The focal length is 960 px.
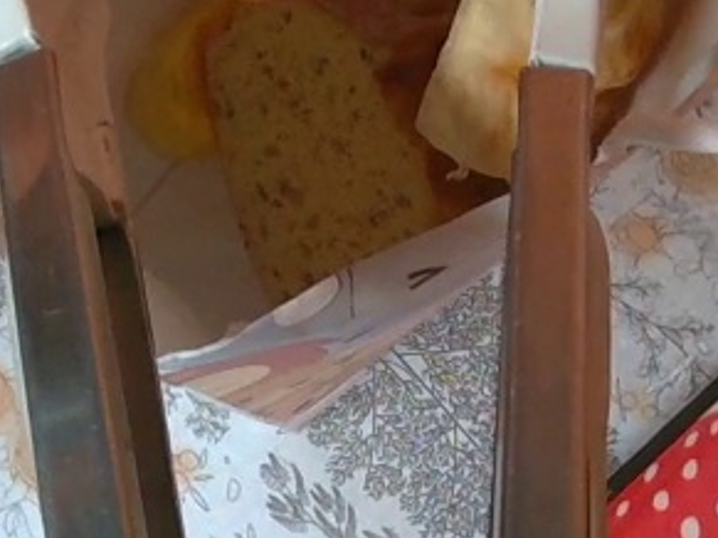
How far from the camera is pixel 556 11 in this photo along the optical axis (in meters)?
0.09

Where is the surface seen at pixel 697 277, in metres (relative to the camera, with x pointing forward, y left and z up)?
(0.392, -0.136, -0.004)

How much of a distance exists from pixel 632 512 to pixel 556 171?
31.8cm

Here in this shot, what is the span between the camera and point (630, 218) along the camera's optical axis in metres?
0.40

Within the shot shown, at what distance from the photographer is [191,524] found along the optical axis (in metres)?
0.38

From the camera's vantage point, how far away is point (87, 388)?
8.1 cm

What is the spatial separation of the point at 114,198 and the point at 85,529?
32 mm

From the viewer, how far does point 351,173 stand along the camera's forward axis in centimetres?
28.7

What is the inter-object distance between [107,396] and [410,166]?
209 mm

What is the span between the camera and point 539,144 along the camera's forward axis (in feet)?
0.28

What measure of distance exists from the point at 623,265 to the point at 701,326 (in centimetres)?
3.9

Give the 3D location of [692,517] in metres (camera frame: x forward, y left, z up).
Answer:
(0.375, -0.128, -0.096)

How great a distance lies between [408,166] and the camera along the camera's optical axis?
0.28 metres

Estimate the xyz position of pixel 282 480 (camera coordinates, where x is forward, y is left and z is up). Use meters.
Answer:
(0.383, 0.031, -0.084)

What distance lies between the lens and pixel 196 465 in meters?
0.38

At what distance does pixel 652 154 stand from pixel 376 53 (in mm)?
164

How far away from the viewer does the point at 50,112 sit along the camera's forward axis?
0.292 ft

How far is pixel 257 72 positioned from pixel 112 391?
226 mm
